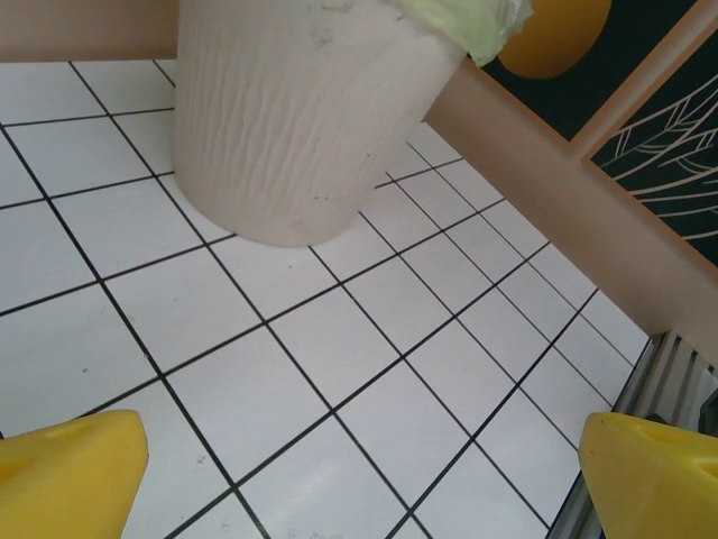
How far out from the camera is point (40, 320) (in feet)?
1.077

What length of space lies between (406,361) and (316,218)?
0.167 metres

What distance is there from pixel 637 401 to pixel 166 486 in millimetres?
544

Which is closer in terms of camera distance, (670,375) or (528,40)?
(670,375)

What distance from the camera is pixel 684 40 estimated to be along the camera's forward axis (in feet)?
1.865

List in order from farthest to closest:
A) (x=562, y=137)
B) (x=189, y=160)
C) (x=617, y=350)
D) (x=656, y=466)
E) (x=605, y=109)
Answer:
(x=562, y=137) > (x=605, y=109) > (x=617, y=350) > (x=189, y=160) > (x=656, y=466)

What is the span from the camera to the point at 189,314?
37.9cm

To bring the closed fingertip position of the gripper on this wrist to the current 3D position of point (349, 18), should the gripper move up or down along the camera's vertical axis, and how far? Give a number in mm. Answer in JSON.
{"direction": "up", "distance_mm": 193}

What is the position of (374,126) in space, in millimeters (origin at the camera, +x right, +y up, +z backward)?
(14, 117, -357)

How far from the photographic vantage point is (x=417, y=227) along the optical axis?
58.6 centimetres

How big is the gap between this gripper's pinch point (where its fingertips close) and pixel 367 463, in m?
0.296

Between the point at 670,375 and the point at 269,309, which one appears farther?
the point at 670,375

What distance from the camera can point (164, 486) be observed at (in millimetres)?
296

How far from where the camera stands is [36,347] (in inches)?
12.45

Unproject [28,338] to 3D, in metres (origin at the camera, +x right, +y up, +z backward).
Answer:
(-0.238, -0.048, -0.318)

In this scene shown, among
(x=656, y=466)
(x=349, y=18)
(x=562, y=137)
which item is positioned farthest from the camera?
(x=562, y=137)

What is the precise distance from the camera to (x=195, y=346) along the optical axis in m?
0.365

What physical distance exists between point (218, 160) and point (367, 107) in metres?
0.144

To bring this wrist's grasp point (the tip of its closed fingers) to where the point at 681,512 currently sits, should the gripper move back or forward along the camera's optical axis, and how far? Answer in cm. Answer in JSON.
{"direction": "back", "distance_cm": 2.7}

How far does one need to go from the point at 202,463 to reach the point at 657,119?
703mm

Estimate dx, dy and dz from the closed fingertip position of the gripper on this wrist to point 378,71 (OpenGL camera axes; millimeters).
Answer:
(14, 175, -217)

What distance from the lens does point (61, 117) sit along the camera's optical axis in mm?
454

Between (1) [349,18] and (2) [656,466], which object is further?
(1) [349,18]

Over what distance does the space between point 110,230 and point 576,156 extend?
66.2 centimetres

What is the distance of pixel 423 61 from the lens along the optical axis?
0.316 meters

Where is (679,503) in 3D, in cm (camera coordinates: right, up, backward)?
(4.9, -3.5, -6.7)

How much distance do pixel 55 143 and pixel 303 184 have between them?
0.841 feet
